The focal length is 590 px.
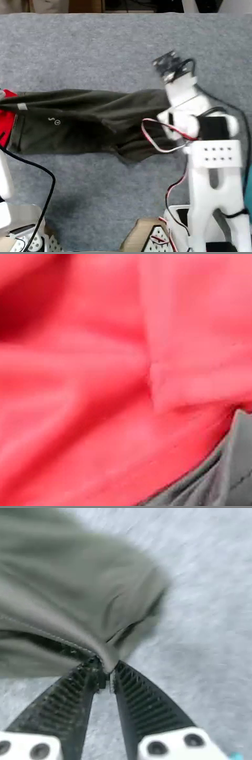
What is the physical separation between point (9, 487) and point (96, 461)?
0.030 meters

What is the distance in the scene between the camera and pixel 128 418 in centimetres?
21.1

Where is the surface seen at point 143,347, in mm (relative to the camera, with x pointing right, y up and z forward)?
(6, 11, 208)

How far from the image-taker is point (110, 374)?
0.204 meters

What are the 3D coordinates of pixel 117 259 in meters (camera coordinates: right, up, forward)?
(-0.003, 0.041, 0.209)

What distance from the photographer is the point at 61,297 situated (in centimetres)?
21.1

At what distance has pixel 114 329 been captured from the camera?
21.0 centimetres

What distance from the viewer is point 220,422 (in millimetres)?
209

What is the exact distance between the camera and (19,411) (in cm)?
20.8

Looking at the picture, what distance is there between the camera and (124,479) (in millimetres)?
212

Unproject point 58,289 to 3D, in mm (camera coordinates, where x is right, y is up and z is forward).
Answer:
(-22, 31, 211)

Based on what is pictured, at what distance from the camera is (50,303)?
0.695 ft

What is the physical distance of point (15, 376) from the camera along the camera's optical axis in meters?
0.203

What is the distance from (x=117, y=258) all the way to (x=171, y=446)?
0.068m
